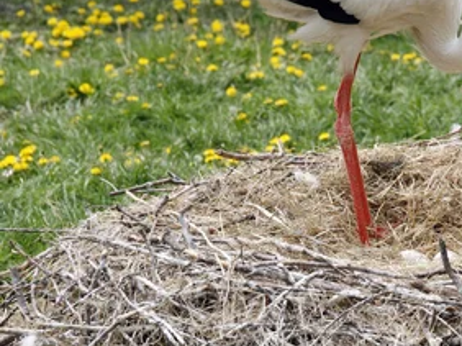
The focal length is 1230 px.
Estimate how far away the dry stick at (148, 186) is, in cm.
491.0
